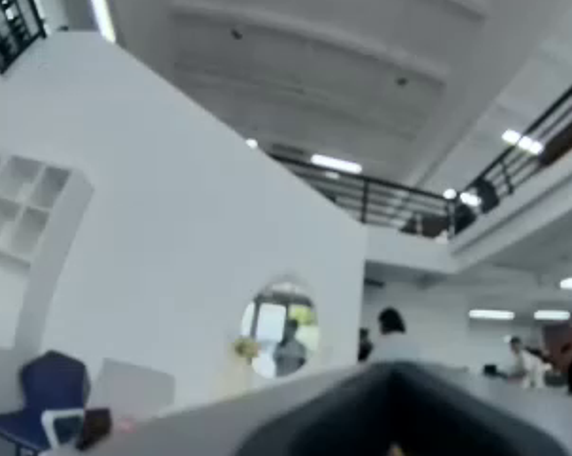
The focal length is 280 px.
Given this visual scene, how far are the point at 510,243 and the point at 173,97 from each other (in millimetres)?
3564

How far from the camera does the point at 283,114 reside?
631.3 centimetres

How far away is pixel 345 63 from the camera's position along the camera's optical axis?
486.6 centimetres

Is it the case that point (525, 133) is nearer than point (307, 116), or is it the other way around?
point (525, 133)

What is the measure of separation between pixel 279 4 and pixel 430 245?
4.682 meters

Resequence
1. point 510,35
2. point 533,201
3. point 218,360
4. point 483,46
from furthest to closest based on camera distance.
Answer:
point 483,46 > point 510,35 > point 533,201 > point 218,360

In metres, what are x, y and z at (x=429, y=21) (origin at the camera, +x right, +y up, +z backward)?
(2.144, 3.560, -3.751)

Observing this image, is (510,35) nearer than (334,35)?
Yes

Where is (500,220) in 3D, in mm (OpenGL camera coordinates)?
(2330, 81, -2540)

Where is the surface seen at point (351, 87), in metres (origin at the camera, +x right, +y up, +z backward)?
(1.168, 2.824, -5.292)

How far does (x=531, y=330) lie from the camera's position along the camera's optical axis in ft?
14.927

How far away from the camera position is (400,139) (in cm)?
606.9

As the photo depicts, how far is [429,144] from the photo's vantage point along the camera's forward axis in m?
5.187

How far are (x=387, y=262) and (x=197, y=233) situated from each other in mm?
2404

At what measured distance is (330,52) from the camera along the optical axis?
187.01 inches

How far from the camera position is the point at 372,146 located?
255.33 inches

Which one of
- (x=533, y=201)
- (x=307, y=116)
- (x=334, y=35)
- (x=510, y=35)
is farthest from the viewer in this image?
(x=307, y=116)

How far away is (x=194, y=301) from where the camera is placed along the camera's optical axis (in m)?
1.720

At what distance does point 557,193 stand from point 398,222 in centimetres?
245.5

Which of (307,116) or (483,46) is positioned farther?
(307,116)

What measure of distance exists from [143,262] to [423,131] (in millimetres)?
5698

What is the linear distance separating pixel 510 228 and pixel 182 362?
3197mm

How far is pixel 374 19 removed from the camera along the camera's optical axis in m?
4.065
